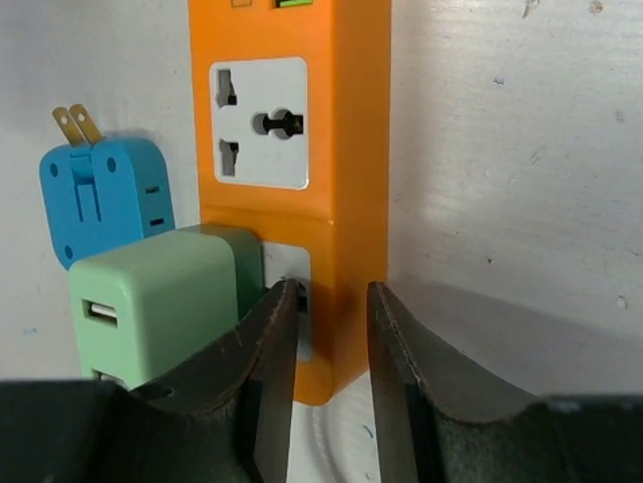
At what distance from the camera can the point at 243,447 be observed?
73 millimetres

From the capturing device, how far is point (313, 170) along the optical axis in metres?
0.135

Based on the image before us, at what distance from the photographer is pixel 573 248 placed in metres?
0.134

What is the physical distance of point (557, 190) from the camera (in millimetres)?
133

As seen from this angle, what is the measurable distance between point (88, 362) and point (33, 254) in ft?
0.598

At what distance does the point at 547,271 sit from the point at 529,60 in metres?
0.055

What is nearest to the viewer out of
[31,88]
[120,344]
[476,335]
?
[120,344]

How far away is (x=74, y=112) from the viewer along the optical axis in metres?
0.205

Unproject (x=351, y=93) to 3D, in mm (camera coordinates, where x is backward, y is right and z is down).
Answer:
(-133, 8, -37)

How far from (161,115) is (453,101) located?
0.118 m

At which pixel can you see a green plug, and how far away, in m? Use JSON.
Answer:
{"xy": [159, 302], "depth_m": 0.122}

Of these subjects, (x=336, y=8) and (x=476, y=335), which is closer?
(x=336, y=8)

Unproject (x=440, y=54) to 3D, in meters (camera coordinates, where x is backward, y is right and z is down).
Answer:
(-0.142, 0.032, -0.051)

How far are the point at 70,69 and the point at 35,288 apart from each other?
123mm

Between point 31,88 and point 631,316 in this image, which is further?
point 31,88

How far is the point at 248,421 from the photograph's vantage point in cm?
7.6

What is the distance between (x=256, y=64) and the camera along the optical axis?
0.137 meters

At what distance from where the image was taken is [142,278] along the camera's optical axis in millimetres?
119
